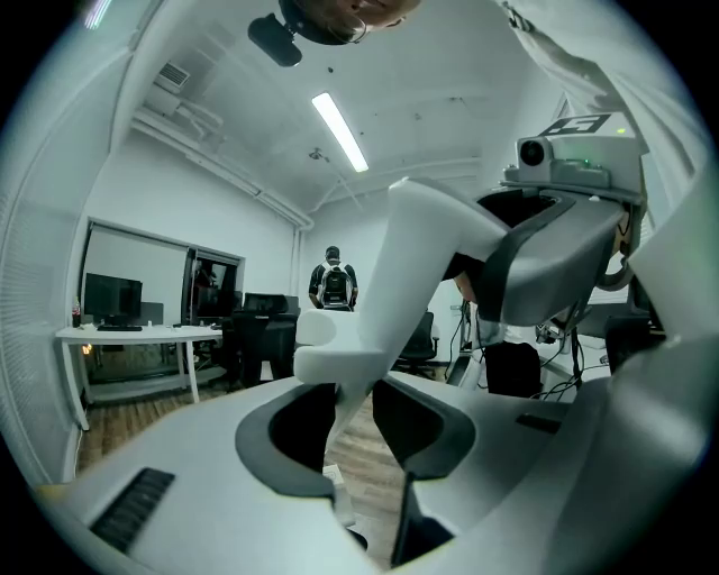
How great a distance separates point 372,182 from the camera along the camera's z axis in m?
3.083

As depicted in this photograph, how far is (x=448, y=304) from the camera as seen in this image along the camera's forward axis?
2.583 m

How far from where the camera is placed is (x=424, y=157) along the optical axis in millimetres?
2493

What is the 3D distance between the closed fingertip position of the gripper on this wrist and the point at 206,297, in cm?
241.0

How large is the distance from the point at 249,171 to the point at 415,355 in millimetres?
3778

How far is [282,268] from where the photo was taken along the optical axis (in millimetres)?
3182

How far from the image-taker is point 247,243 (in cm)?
246.1

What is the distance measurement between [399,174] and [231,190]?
9.714 ft

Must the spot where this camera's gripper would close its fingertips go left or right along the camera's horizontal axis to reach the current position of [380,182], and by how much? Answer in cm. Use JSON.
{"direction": "right", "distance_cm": 46.1}

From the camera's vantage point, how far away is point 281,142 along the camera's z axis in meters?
2.082

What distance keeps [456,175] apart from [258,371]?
397.9 cm

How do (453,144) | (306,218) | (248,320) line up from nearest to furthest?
(248,320), (453,144), (306,218)

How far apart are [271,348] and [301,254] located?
2.877 m

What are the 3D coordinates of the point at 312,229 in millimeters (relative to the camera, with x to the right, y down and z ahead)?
(-1022, -1341, 3785)

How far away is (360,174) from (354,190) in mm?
394

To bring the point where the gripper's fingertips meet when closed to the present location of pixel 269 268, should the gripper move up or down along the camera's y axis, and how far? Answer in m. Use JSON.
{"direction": "up", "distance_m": 0.380}

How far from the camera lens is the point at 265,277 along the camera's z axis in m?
2.794

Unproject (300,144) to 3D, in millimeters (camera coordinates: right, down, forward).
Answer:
(-906, -2312, 2189)

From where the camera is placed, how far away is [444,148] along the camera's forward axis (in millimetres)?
2230

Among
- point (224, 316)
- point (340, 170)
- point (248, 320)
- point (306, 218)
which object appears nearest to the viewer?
point (248, 320)

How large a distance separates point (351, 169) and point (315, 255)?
6.320 ft

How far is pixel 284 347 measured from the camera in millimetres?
1221

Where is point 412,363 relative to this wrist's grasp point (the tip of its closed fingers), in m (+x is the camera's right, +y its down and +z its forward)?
(0.888, 1.169, 2.387)

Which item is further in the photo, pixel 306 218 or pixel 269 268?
pixel 306 218

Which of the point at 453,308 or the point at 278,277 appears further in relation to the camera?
the point at 278,277

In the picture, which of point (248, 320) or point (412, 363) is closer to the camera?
point (248, 320)

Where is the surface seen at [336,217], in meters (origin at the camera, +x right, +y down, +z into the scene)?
(-0.448, -1.551, 3.597)
